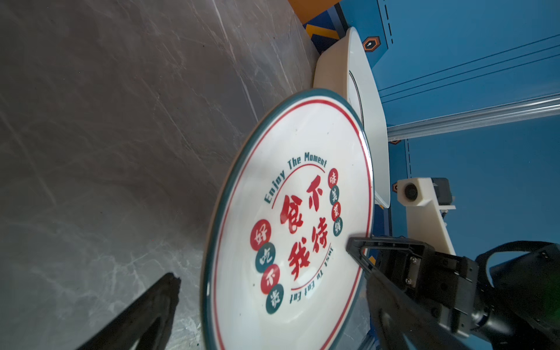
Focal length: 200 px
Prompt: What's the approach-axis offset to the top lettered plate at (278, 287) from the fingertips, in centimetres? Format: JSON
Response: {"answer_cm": 2.7}

